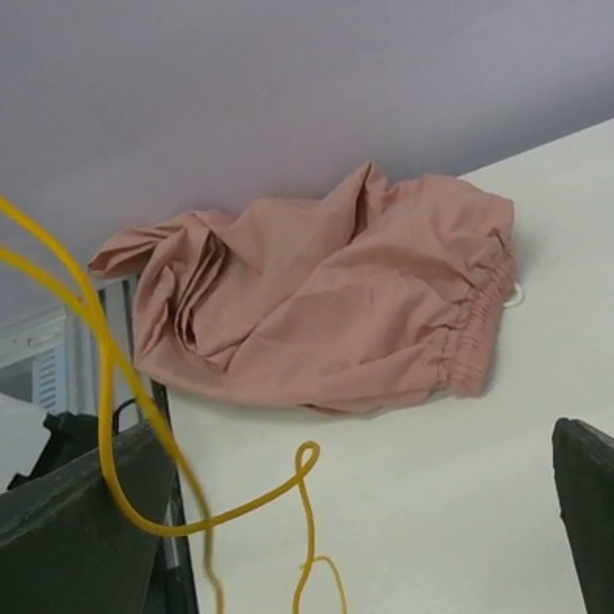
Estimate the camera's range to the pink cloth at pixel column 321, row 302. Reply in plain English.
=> The pink cloth at pixel column 321, row 302 sits 60.7 centimeters from the camera.
